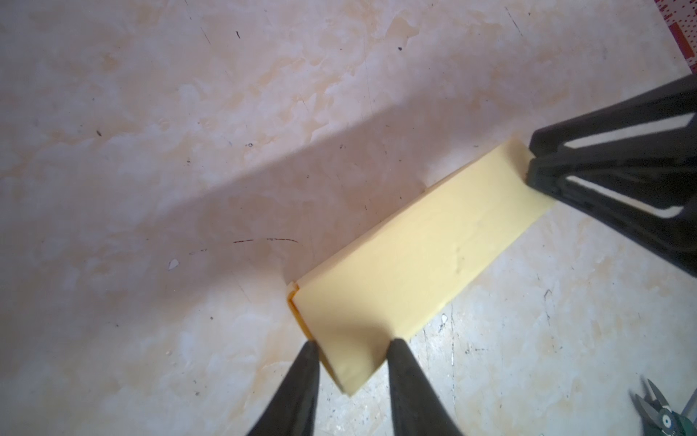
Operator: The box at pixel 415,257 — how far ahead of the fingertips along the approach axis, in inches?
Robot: about 1.1 in
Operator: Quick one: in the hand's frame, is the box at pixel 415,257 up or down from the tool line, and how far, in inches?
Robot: up 0.9 in
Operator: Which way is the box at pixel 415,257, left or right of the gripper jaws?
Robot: right
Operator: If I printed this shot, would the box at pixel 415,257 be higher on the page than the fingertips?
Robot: yes
